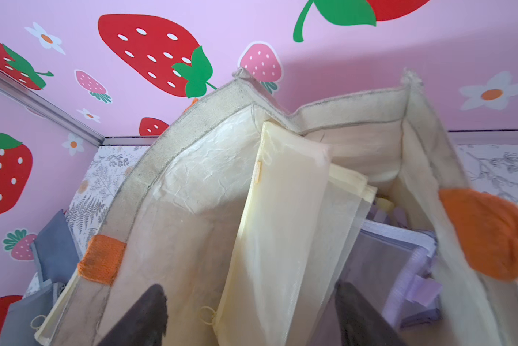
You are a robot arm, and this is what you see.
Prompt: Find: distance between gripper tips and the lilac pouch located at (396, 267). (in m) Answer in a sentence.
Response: The gap is 0.174 m.

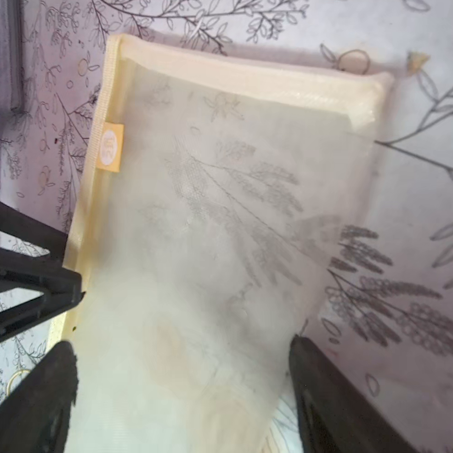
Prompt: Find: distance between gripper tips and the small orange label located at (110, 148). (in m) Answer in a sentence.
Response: The gap is 0.093 m.

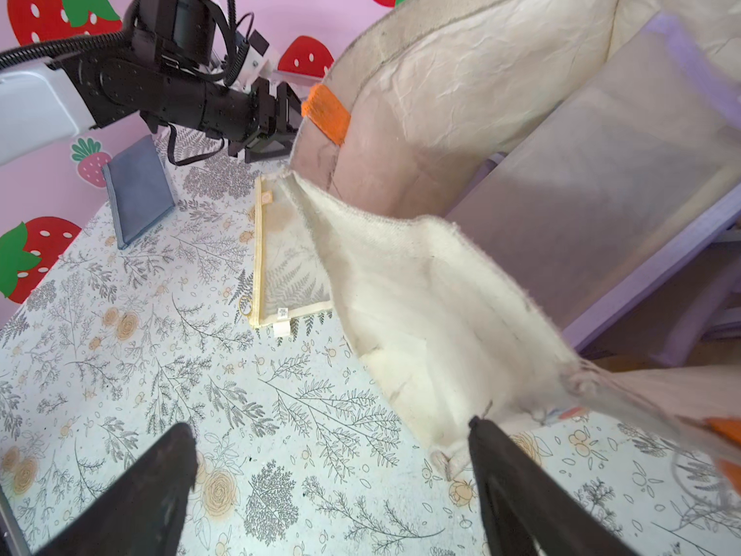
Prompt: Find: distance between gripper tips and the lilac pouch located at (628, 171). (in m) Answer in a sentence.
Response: The gap is 0.243 m.

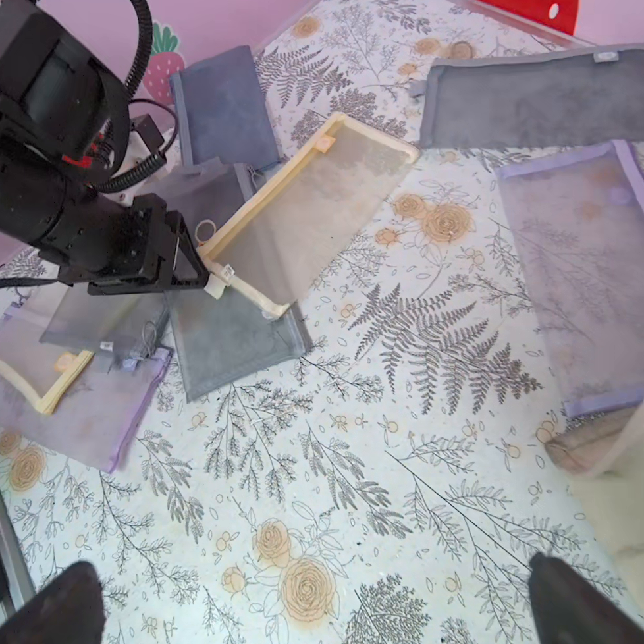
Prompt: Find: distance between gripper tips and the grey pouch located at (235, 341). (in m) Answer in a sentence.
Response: The gap is 0.336 m.

